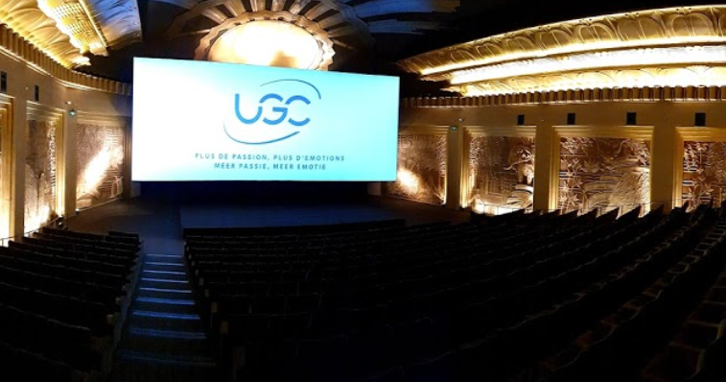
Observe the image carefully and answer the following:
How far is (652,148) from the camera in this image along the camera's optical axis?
1227cm

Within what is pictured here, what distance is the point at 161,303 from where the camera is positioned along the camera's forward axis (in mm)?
4695

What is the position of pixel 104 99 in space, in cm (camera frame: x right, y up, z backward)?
(-773, 274, -1114)

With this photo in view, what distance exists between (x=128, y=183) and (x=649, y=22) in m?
14.5

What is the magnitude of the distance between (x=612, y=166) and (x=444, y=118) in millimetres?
5125

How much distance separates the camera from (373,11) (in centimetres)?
1220

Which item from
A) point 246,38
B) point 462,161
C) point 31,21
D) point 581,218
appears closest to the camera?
point 31,21

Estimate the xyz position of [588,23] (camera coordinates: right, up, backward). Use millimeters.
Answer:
(5053, 3937, -10788)

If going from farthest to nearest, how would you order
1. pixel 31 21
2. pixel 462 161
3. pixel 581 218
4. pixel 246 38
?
pixel 462 161 > pixel 246 38 > pixel 581 218 > pixel 31 21

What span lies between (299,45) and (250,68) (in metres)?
2.33

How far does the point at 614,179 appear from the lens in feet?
42.2

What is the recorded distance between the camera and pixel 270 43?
1238cm

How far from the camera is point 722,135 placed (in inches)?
465

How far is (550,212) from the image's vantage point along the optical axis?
12167 millimetres

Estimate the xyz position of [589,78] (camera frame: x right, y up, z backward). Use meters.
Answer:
(6.08, 3.20, -13.01)

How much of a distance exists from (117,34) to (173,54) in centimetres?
227

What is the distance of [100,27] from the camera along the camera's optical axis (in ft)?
28.3

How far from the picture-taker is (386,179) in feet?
45.8

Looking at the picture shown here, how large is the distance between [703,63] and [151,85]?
534 inches

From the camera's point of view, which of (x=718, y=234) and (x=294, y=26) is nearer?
(x=718, y=234)

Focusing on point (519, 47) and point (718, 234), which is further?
point (519, 47)

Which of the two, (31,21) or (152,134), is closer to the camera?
(31,21)

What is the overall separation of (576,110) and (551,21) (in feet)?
10.6
